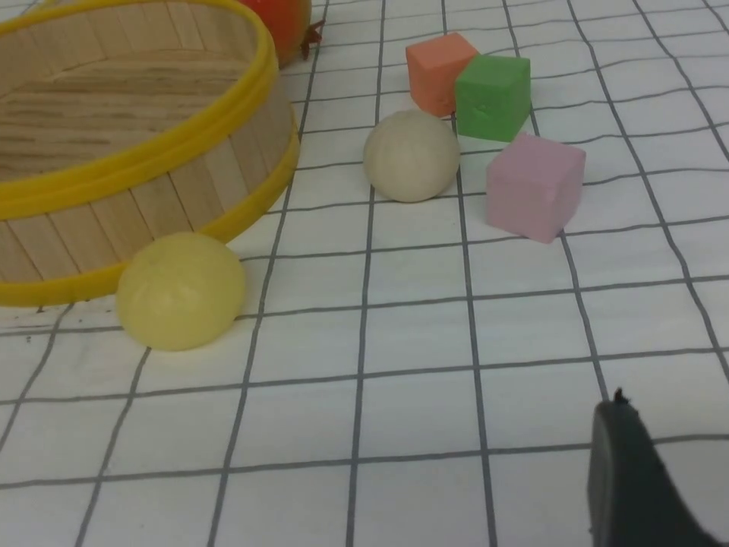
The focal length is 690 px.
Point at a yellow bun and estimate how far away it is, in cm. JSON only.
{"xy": [180, 291], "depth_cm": 28.9}
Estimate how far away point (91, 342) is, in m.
0.315
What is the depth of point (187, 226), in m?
0.337
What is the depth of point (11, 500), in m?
0.259
